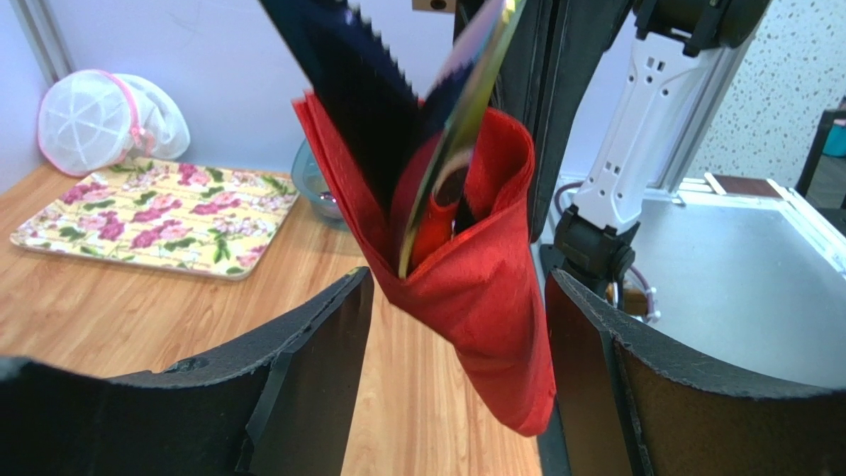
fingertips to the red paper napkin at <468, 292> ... 4.3 centimetres
